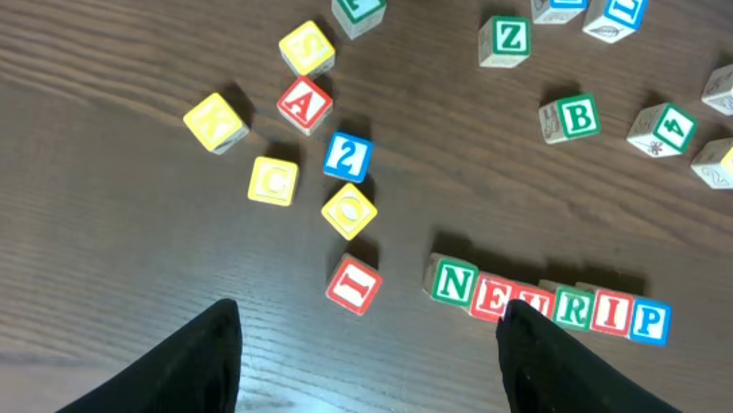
Query: the move, not forward, that aims the claw at the green-framed cube at column 359, row 6? Use centimeters.
Result: Approximately 0.6 cm left and 4.0 cm up.
Query: Please say if the blue block at column 351, row 150 is on the left or right of the tool.
Result: Pretty sure it's left.
Query: What's the fingertip-to-target distance if the target is the yellow-faced block at column 346, row 211? Use centimeters.
Result: 21.2 cm.
